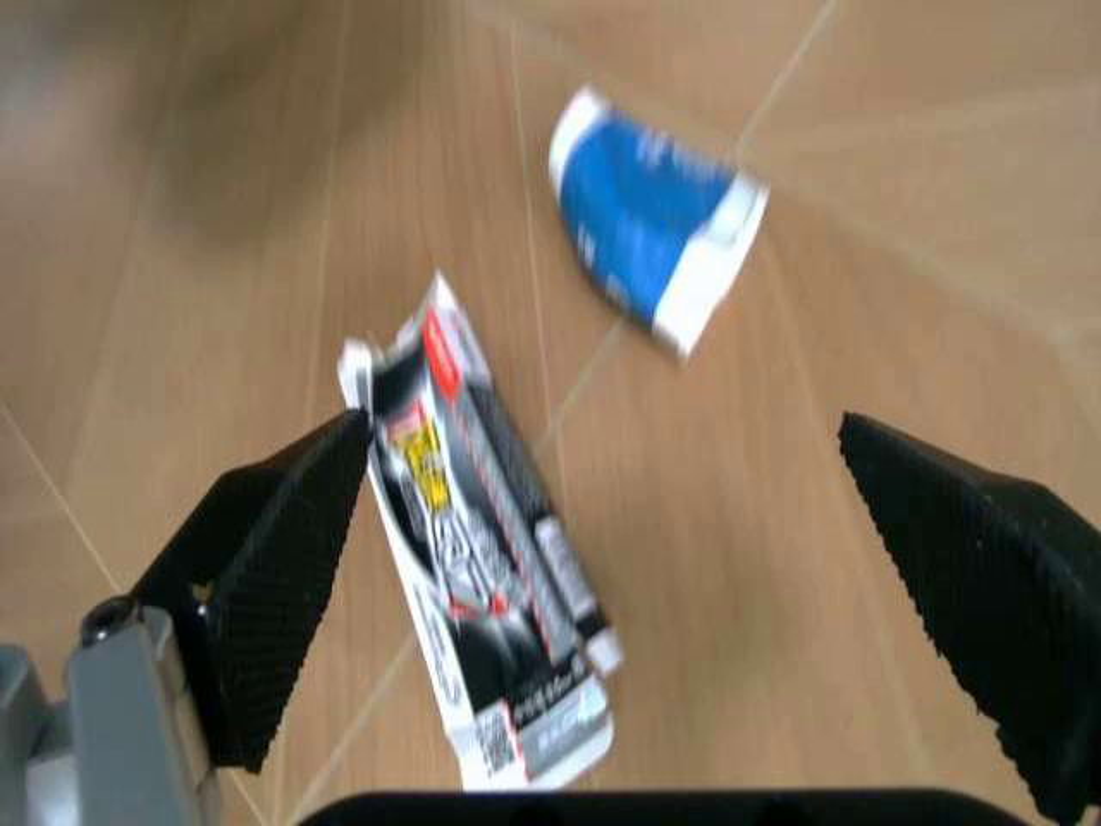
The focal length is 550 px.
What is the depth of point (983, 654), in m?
0.088
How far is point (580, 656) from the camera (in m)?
0.251
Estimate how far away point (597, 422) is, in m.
0.324
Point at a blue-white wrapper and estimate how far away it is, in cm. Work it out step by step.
Position in the image: (652, 214)
Edge pixels: (549, 175), (736, 278)
Apparent size = sqrt((736 - 549)^2 + (278 - 175)^2) = 213 px
True size: about 11.8 cm
Depth = focal length * true size / apparent size = 550 * 11.8 / 213 = 30.5 cm
